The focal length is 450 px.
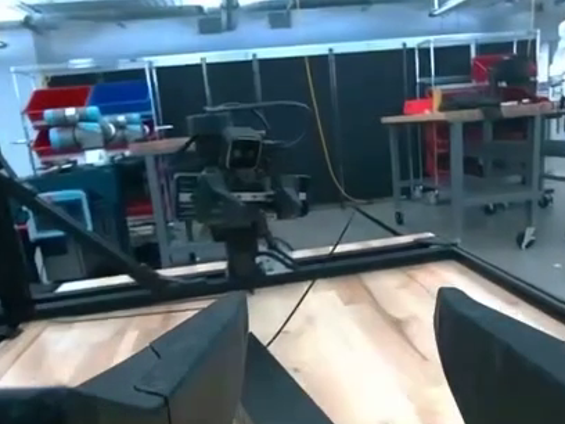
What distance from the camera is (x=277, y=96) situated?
4.08 metres

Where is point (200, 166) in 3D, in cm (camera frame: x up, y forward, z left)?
(5.4, 55.1, 10.0)

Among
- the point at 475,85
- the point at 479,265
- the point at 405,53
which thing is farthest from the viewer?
the point at 405,53

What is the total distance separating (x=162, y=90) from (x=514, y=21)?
3.81m

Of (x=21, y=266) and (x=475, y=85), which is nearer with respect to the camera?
(x=21, y=266)

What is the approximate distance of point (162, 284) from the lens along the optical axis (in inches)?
28.41

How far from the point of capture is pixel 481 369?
0.269ft

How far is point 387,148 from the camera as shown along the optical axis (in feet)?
13.71

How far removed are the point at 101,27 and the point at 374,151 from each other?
312.6 centimetres

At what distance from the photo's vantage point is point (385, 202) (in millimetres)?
4202

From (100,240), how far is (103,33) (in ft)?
15.61

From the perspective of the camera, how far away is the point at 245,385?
1.214 feet

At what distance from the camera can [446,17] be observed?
190.51 inches

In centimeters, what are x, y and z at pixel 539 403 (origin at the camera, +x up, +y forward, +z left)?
(-2.9, 6.5, -3.9)

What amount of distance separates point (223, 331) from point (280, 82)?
417.3 cm

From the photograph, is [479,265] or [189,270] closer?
[479,265]

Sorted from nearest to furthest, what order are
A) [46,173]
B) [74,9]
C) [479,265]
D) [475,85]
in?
1. [479,265]
2. [46,173]
3. [475,85]
4. [74,9]

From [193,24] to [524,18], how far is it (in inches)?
141.17

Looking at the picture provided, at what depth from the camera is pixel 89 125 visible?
2.67 meters

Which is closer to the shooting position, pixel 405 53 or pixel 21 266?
pixel 21 266

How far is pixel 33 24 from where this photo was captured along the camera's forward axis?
464.2cm

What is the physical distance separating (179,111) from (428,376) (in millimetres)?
3898

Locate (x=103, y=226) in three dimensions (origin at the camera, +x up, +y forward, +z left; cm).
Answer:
(-8.7, 264.7, 104.9)
